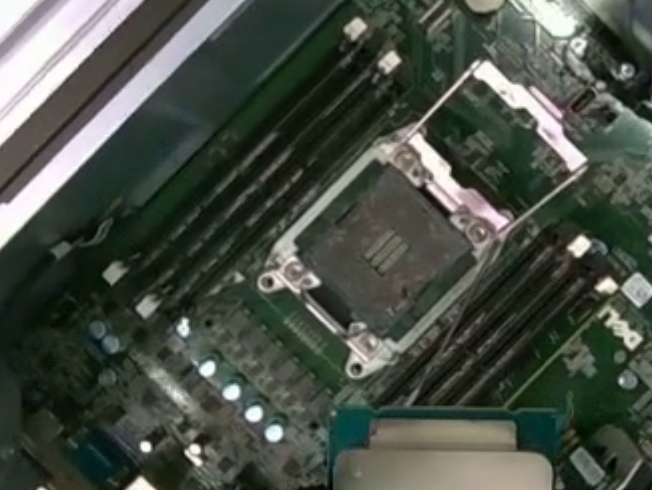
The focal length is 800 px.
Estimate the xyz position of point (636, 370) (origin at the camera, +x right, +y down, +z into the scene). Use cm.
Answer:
(14.2, 5.7, 35.4)

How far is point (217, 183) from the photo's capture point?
0.358 m

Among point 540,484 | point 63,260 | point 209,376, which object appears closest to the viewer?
point 540,484

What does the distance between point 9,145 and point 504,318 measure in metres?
0.223

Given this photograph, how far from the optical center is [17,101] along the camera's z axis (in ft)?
1.263

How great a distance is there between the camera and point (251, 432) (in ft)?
1.200

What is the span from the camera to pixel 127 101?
0.210 metres

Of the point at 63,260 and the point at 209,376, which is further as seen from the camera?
the point at 209,376

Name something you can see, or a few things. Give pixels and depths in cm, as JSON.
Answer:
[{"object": "open socket", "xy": [376, 243], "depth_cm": 35.5}]

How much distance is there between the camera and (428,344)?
0.357 meters

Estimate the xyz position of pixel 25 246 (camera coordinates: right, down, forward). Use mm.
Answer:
(-102, 0, 280)

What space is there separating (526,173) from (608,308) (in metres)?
0.072

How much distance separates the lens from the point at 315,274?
0.358 m

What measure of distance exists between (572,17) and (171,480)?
274 mm

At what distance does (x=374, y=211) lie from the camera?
35.4cm

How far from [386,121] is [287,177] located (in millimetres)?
50

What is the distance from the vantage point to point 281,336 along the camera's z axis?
362mm
